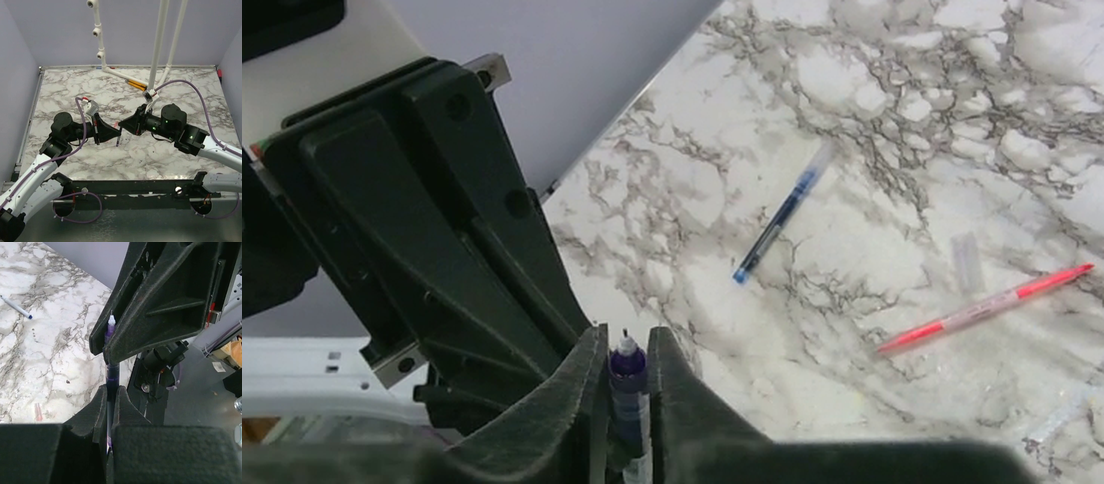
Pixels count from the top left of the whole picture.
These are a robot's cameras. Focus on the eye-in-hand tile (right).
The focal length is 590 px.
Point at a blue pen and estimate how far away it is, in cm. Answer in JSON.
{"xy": [780, 215], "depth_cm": 49.6}
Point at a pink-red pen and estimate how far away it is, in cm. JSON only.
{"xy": [983, 309], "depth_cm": 37.7}
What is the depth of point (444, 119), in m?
0.165
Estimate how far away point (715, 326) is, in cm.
49.7
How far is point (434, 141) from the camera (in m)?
0.164
